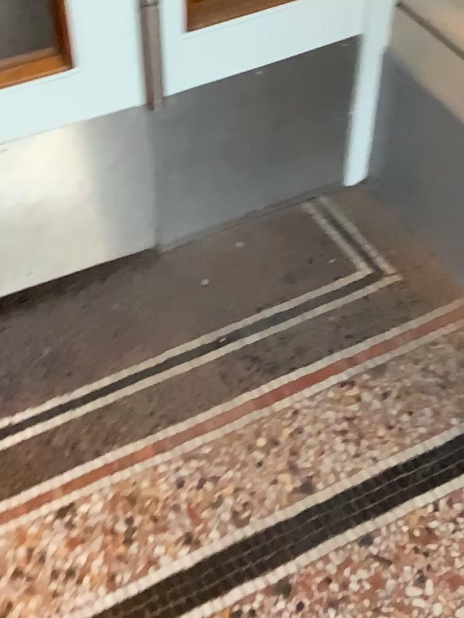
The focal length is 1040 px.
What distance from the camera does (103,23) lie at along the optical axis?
4.65ft

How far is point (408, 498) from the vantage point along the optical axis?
4.82 ft

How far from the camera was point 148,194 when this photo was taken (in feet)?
5.54

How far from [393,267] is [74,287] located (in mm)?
537

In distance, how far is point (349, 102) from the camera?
176 centimetres

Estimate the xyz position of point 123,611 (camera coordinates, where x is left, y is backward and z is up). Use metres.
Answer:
(0.14, -1.35, -0.39)

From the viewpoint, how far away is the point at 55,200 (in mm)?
1597

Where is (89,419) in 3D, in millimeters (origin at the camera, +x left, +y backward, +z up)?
(212, -1552, -165)

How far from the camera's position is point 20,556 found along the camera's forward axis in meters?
1.40

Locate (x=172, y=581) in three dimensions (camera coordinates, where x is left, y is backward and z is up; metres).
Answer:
(0.08, -1.38, -0.36)

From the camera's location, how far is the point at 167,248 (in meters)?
1.77

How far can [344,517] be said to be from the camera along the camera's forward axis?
4.75ft

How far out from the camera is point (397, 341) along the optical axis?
1.65 meters
